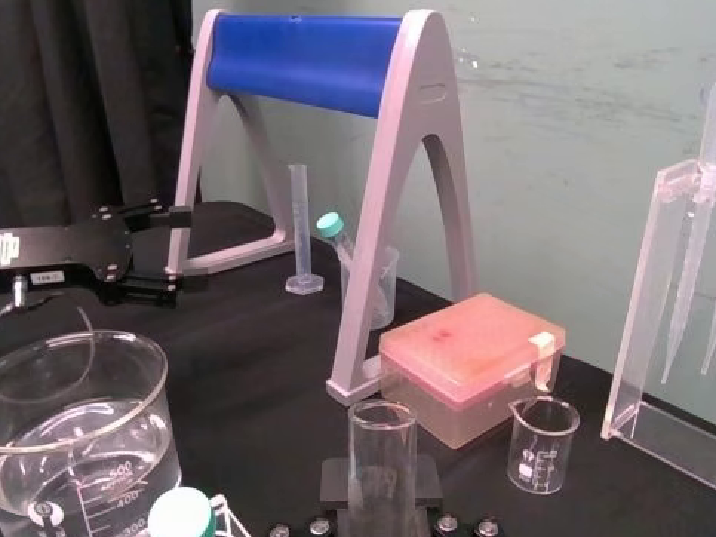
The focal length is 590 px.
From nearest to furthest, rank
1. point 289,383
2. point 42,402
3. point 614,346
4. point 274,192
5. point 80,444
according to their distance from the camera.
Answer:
point 80,444, point 42,402, point 289,383, point 274,192, point 614,346

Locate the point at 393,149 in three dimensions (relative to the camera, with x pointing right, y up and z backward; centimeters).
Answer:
(2.3, 7.9, -39.0)

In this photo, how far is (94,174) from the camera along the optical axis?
103.6 centimetres

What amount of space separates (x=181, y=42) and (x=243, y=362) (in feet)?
2.59

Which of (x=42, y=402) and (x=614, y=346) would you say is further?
(x=614, y=346)

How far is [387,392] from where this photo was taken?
445 millimetres

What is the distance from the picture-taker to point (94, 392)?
0.32m

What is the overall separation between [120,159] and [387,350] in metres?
0.71

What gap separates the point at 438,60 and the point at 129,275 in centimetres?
26.0

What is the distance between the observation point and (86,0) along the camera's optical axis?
85.5 cm

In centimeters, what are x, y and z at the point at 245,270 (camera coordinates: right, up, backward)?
(-12.9, -0.3, -66.3)

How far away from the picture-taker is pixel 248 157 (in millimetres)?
1395

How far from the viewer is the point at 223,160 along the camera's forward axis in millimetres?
1446

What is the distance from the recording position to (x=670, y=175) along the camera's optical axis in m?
0.34

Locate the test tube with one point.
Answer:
(384, 476)

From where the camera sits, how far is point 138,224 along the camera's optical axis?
0.47 metres

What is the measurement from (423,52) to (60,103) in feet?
2.70

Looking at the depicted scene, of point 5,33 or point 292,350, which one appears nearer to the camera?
point 292,350
